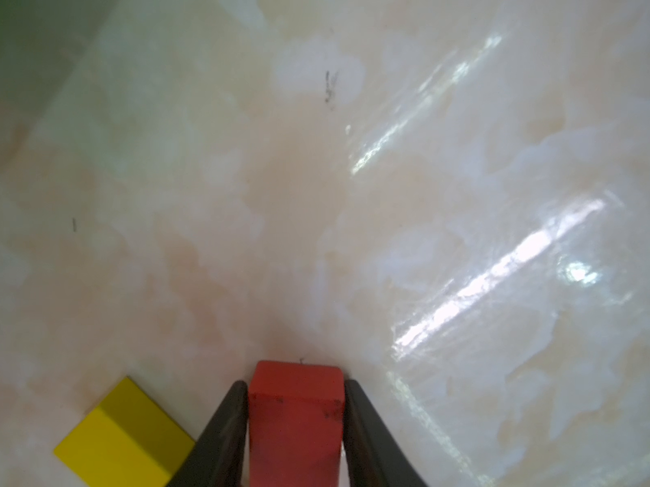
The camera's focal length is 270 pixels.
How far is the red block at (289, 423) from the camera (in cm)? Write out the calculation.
True span ≈ 2.9 cm
Opposite edges: (248, 423), (342, 423)
Span in pixels = 342 − 248 = 94 px
Depth = focal length × true span / span in pixels = 270 × 2.9 / 94 = 8.3 cm
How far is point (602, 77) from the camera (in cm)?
6.9
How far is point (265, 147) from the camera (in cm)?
8.2
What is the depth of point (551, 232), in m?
0.079
